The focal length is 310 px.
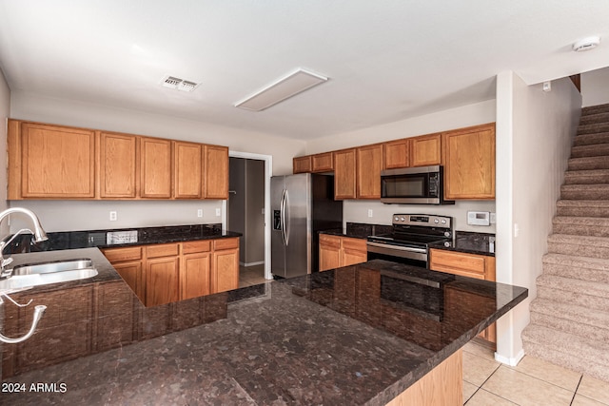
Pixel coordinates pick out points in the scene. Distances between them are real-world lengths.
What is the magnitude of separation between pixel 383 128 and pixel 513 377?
3.16m

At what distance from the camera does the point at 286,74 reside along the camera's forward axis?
2609mm

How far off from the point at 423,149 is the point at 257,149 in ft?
8.37

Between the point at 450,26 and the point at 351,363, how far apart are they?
80.0 inches

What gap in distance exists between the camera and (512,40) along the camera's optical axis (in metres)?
2.06

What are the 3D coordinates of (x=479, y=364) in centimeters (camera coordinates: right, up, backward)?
(146, -135, -256)

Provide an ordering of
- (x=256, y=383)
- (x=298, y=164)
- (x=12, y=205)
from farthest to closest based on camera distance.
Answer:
(x=298, y=164)
(x=12, y=205)
(x=256, y=383)

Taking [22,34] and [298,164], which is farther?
[298,164]

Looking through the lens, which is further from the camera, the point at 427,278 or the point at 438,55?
the point at 438,55

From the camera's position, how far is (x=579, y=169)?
4020 mm

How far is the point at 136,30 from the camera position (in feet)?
6.38

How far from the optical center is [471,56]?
2.30 metres

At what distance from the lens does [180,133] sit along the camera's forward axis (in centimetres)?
409

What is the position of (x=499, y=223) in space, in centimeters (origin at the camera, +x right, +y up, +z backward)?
(164, -18, -258)

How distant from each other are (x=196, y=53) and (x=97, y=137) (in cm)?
174

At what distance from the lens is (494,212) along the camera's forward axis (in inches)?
127

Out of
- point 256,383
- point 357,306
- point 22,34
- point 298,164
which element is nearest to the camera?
point 256,383

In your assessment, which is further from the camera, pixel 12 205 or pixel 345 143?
pixel 345 143

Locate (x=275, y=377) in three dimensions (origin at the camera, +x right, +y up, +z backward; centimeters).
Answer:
(-7, -40, -70)

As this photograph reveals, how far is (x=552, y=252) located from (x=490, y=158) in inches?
55.5

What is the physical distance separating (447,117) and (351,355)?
3544mm

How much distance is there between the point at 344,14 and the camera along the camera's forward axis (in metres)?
1.78

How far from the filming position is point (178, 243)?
3428 mm
